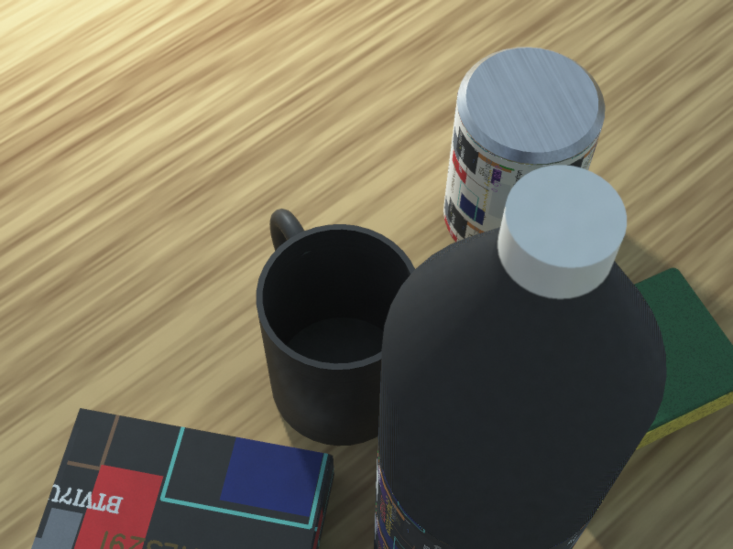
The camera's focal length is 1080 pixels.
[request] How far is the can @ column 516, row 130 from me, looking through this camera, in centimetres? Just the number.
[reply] 52.8
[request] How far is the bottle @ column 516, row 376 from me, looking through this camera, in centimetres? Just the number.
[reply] 29.3
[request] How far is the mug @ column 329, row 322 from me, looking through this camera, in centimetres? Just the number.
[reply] 59.5
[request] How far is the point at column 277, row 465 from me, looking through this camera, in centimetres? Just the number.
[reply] 52.7
